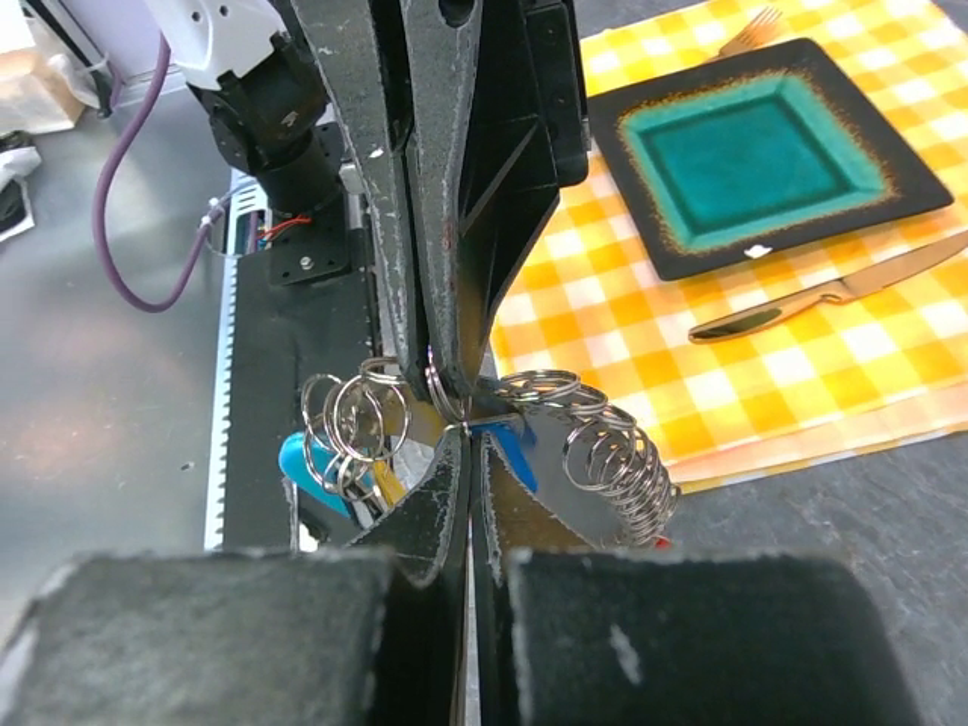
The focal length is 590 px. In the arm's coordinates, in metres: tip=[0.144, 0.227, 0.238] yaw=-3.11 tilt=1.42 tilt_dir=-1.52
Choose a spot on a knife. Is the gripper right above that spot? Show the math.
Knife: at (905, 265)
Going straight down, the gripper lands at: (473, 446)
Error right in the picture: about 0.261 m
Error up in the picture: about 0.203 m
Picture right, in the arm's axes = (cos(yaw), sin(yaw)) = (cos(-3.11), sin(-3.11)) = (-1.000, -0.032)
Picture up, in the arm's axes = (-sin(yaw), cos(yaw)) = (0.032, -1.000)
Move = error right * picture right + error up * picture up = 0.261 * (-1.000, -0.032) + 0.203 * (0.032, -1.000) = (-0.255, -0.211) m
Goal = tip + move = (0.144, 0.227) + (-0.255, -0.211) = (-0.111, 0.016) m
Length of the move = sqrt((-0.255)^2 + (-0.211)^2) = 0.331 m
Lined up (within 0.02 m)? 0.331 >= 0.02, so no
